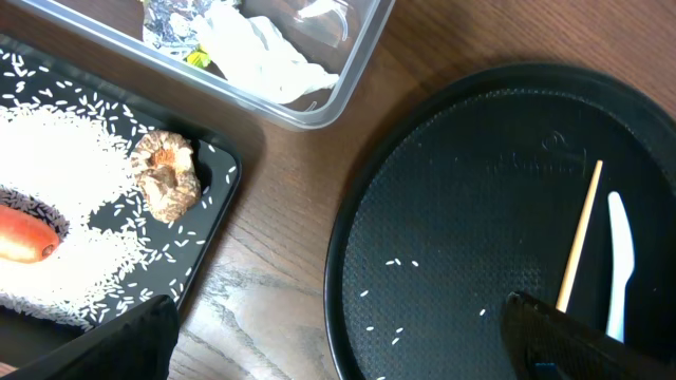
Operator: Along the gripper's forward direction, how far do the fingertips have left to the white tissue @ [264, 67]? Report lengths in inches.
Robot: Around 7.4 in
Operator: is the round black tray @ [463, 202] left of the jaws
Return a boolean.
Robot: False
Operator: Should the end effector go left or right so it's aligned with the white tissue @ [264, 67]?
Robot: Left
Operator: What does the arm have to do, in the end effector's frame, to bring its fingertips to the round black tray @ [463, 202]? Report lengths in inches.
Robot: Right by 4.0 in, down by 2.4 in, forward by 7.1 in
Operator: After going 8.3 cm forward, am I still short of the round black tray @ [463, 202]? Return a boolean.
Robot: True
